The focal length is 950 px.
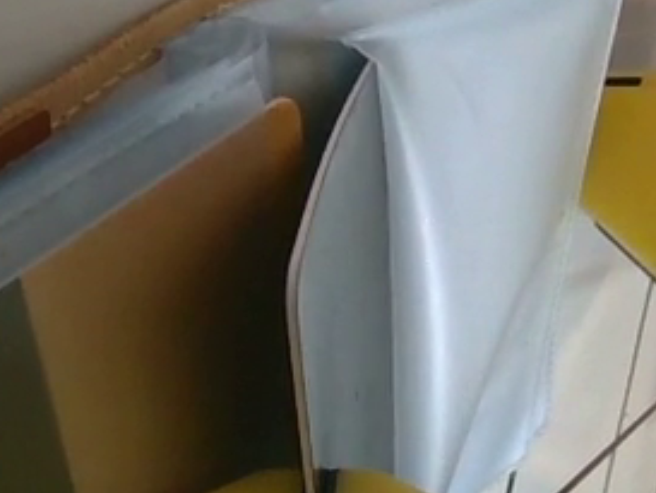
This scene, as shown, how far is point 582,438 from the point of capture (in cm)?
27.9

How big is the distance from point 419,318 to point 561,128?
39mm

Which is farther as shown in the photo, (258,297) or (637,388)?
(637,388)

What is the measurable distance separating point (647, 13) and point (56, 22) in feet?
0.61

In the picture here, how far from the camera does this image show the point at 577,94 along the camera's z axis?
13.3 centimetres

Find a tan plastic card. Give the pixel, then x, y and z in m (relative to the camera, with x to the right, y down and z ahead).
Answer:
[121,364], at (-0.018, 0.010, 0.081)

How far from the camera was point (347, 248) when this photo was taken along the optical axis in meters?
0.10

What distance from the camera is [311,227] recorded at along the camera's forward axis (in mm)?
94

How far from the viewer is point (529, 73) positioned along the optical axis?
0.12m

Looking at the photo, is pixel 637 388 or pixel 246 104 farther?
pixel 637 388

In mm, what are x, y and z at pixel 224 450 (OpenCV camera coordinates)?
(-10, 20, 95)

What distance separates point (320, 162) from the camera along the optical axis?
0.328ft

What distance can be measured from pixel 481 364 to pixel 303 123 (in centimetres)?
5.1

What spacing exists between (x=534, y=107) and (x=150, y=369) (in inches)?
2.64

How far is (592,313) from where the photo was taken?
256 mm

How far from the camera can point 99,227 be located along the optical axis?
3.03 inches

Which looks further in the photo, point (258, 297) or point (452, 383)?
point (452, 383)

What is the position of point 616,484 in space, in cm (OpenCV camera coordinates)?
(9.9, 8.2, 33.6)
